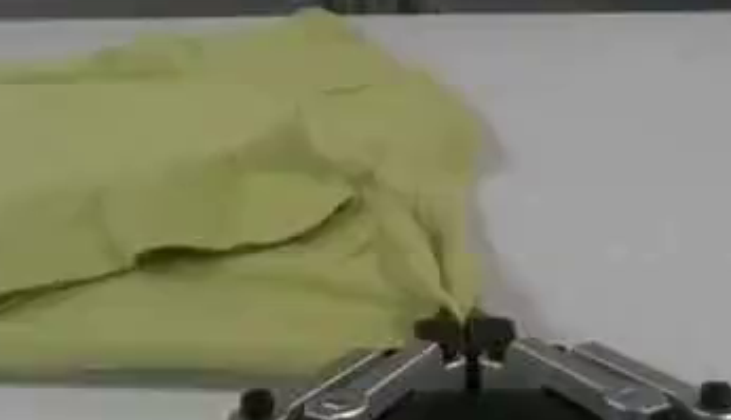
1. the surface at <527, 165> or the surface at <119, 355> nearer to camera
Reply in plain English.
The nearer one is the surface at <119, 355>.
2. the surface at <476, 22> or the surface at <241, 81> nearer to camera
Reply in plain English.
The nearer one is the surface at <241, 81>.
3. the surface at <345, 24> or the surface at <385, 127> nearer to camera
Reply in plain English.
The nearer one is the surface at <385, 127>.
4. Straight-line distance, the surface at <476, 22> to the surface at <527, 165>? Use millimeters. Roughly is fine. Reply in plain English.
Around 220 millimetres, point to point.
5. Can you tell how far the surface at <567, 34> is from the camera? Use millimeters. Roughly is fine. Reply in plain English.
Somewhere near 487 millimetres.
6. Next, the distance between the surface at <567, 34> and the surface at <241, 81>. Use millimeters. Roughly is fine. Reply in plain English.
Somewhere around 230 millimetres.
7. Report the point-to-point distance between the surface at <385, 127> and the surface at <345, 24>. Use millimeters. Roughly is fine. Reply in plain English.
I'd say 202 millimetres.
